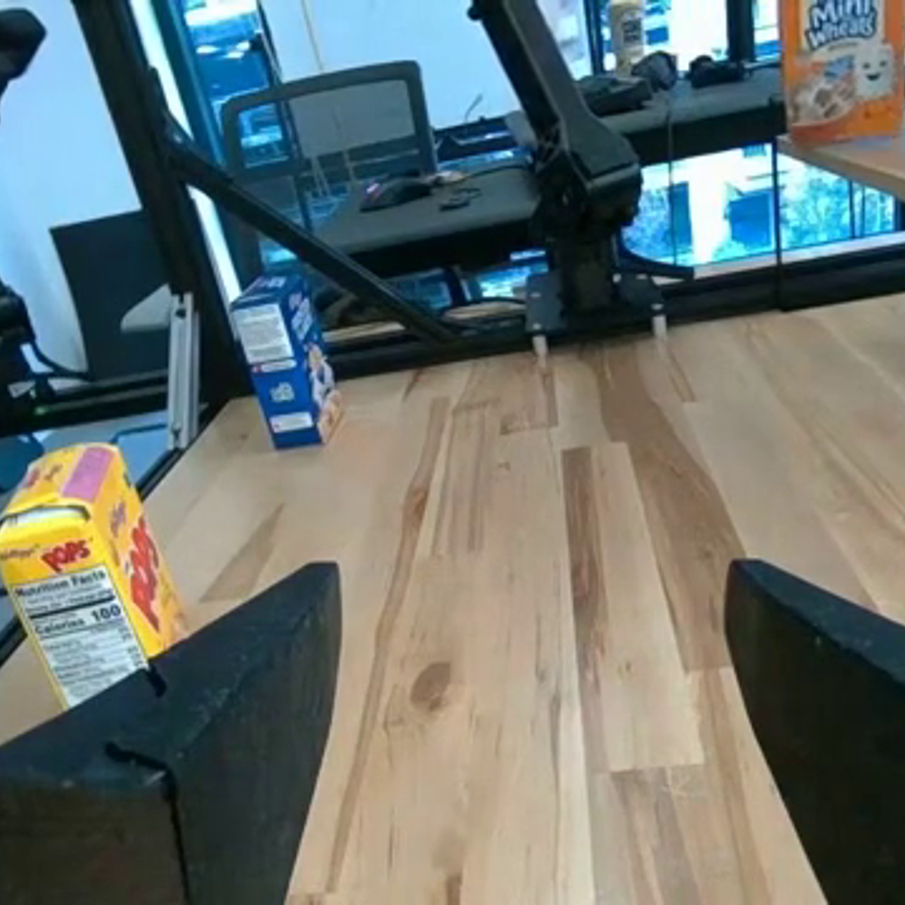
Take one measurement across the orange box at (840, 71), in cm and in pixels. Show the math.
Actual size: about 7.6 cm
Endpoints: (783, 71), (903, 71)
Apparent size = 903 - 783 = 120 px
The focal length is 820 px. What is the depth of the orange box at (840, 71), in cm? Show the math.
Depth = focal length * actual size / apparent size = 820 * 7.6 / 120 = 51.9 cm
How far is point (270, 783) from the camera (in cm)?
8.0
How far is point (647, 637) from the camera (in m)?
0.368
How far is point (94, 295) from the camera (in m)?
3.547
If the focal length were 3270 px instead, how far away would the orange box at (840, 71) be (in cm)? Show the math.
Depth = focal length * actual size / apparent size = 3270 * 7.6 / 120 = 207.1 cm
